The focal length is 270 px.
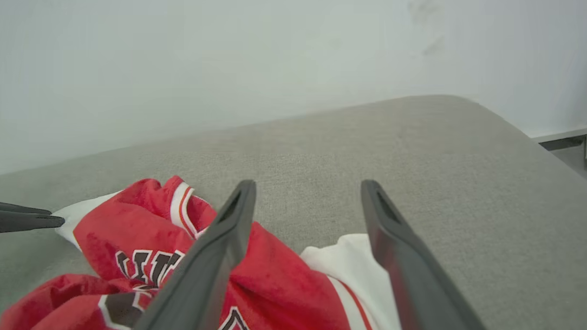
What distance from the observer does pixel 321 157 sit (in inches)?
13.49

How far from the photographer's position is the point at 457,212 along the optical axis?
0.243 meters

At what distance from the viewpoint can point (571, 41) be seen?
580 millimetres

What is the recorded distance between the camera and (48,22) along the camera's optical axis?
52.1 cm

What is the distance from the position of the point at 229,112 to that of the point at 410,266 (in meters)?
0.628

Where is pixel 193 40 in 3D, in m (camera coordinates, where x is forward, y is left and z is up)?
(0.554, 0.205, 0.257)

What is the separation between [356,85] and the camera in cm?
62.5

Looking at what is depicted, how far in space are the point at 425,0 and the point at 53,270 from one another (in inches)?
28.71

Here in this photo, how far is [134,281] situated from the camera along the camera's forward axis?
7.66 inches

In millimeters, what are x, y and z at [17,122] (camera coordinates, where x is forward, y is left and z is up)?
(634, 666, 103)

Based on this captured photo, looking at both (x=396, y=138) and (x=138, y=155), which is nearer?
(x=396, y=138)

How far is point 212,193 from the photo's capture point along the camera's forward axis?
31.7cm

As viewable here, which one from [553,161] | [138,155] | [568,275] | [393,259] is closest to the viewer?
[393,259]

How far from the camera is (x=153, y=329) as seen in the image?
0.056m

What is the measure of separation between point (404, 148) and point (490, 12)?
46.7 centimetres

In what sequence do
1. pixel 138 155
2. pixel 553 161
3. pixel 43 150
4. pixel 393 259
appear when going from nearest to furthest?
pixel 393 259, pixel 553 161, pixel 138 155, pixel 43 150

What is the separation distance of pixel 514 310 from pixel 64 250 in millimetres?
422

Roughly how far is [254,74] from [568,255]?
58.0 centimetres

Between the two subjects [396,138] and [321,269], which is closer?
[321,269]

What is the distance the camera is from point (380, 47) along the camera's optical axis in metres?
0.579

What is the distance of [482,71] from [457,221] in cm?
56.6

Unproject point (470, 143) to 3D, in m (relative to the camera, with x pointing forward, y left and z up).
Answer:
(0.326, -0.225, 0.028)

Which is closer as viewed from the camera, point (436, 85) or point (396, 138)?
point (396, 138)
